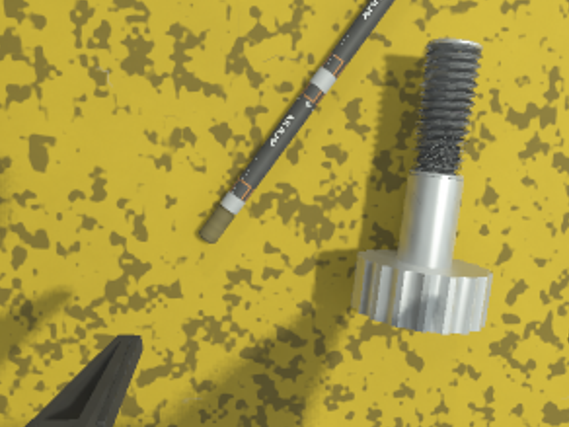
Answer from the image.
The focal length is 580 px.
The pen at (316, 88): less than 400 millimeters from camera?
Yes.
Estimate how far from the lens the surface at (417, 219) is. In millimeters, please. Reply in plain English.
The surface at (417, 219) appears at a camera distance of 195 millimeters.
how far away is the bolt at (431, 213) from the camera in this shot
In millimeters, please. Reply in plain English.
The bolt at (431, 213) appears at a camera distance of 192 millimeters.
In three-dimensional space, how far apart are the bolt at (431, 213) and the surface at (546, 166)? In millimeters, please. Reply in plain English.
The 3D distance between the bolt at (431, 213) and the surface at (546, 166) comes to 67 millimeters.
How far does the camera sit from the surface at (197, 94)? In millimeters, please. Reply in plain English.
The range from the camera to the surface at (197, 94) is 219 millimeters.
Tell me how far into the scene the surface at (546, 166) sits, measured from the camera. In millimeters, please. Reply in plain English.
The estimated depth of the surface at (546, 166) from the camera is 226 millimeters.
